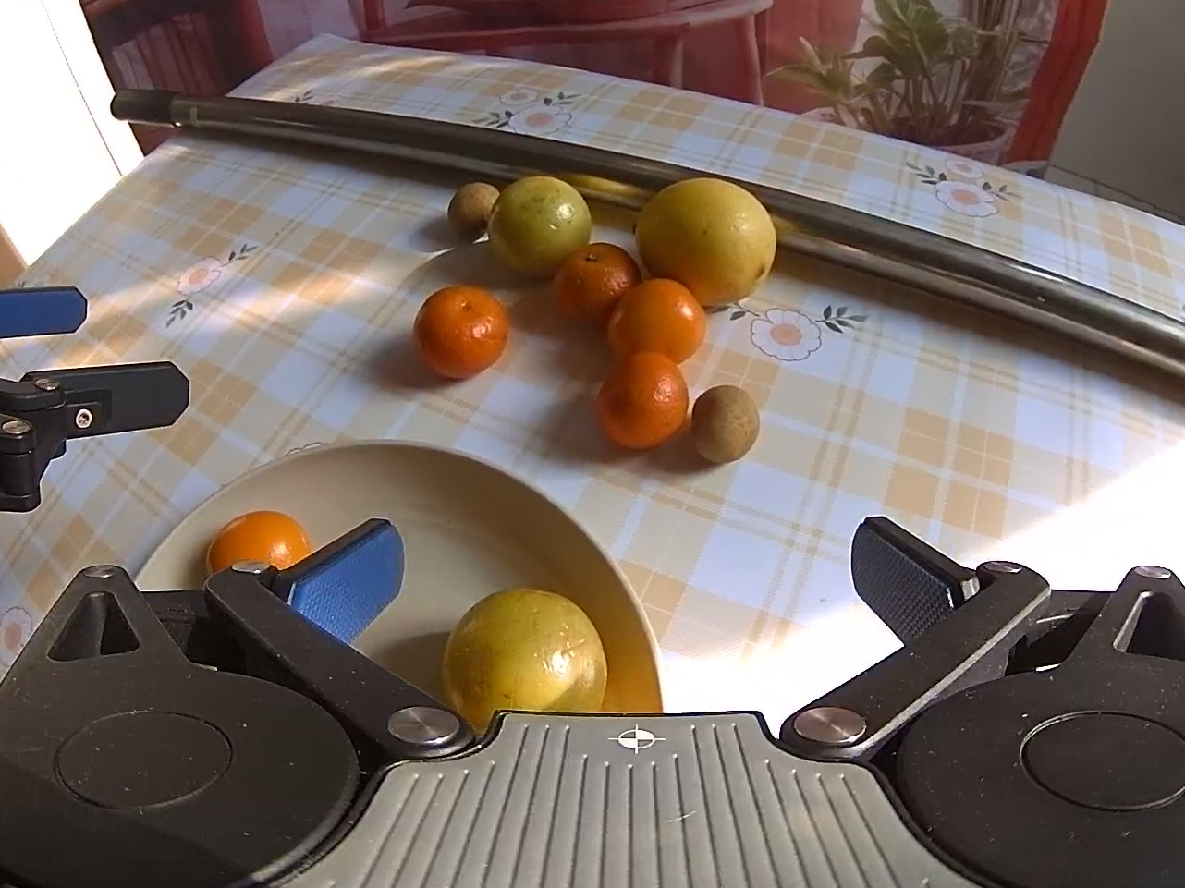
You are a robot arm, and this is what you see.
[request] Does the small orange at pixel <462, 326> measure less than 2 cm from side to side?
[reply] No.
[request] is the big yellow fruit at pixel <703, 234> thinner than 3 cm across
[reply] No.
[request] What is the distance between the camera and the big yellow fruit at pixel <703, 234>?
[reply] 27.4 cm.
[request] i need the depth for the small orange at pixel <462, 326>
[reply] 27.0 cm.
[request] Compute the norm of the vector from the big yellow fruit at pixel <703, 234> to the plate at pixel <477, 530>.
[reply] 14.4 cm.
